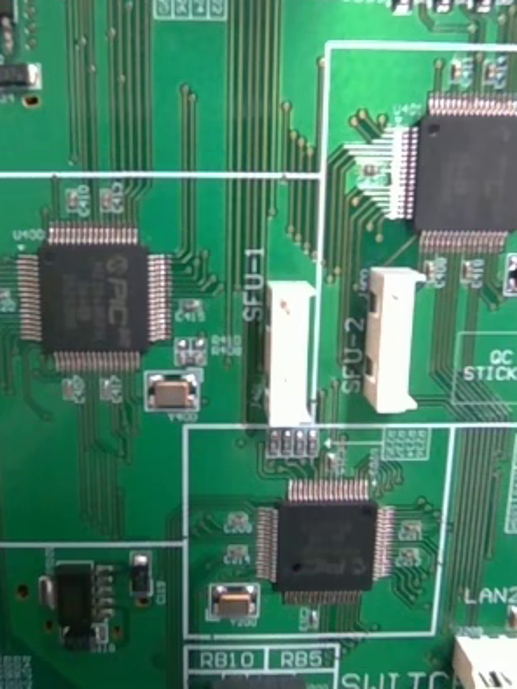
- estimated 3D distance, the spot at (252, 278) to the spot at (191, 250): 6 mm
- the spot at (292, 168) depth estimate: 61 mm
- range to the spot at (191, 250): 62 mm
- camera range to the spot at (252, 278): 63 mm
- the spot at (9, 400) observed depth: 63 mm
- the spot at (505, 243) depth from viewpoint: 64 mm
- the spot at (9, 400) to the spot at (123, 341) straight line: 12 mm
